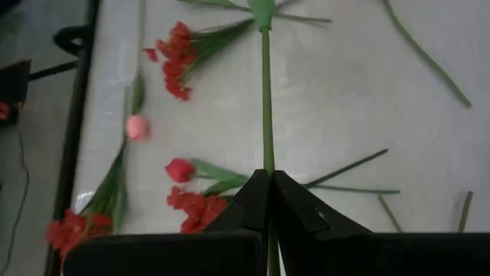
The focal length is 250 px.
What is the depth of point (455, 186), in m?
0.27
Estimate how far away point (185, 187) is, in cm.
39.9
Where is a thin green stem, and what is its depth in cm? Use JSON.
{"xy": [462, 226], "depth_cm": 26.2}
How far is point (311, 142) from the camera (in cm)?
34.0
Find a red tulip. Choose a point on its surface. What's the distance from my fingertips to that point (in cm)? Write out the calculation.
Where the fingertips would meet: at (270, 183), depth ≈ 11.0 cm
Red tulip: at (179, 169), depth ≈ 38.1 cm
Ahead = object depth - fingertip depth = 38.1 - 11.0 = 27.1 cm
Right of the fingertips ≈ -11.5 cm
Down from the fingertips ≈ 2.5 cm
Straight-line distance = √(ahead² + right² + down²) = √(27.1² + (-11.5)² + 2.5²) = 29.5 cm
